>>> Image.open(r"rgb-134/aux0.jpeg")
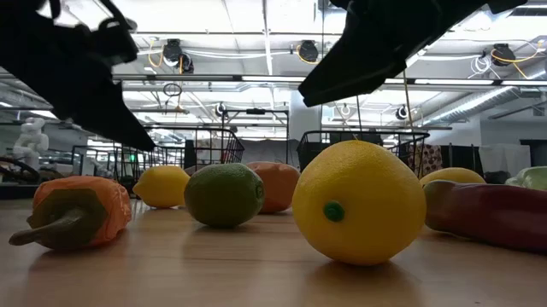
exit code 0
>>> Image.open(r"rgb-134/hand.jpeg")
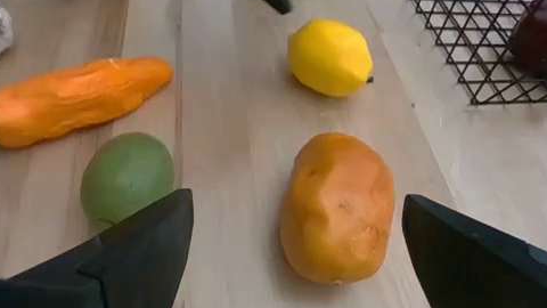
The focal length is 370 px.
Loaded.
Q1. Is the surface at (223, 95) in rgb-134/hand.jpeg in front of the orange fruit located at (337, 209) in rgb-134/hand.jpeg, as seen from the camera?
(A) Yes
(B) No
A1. (B)

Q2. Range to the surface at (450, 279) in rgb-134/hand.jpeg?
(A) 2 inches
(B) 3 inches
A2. (B)

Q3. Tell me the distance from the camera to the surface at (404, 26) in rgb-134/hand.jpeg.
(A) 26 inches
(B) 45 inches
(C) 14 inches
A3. (C)

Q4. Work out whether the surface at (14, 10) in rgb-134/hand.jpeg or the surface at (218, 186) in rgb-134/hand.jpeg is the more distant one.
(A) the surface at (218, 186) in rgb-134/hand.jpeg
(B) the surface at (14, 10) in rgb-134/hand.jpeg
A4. (B)

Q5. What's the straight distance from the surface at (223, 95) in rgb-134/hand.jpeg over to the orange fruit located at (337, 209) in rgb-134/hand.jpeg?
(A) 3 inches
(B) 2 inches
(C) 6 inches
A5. (C)

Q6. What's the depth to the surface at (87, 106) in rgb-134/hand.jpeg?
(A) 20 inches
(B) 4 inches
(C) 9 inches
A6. (C)

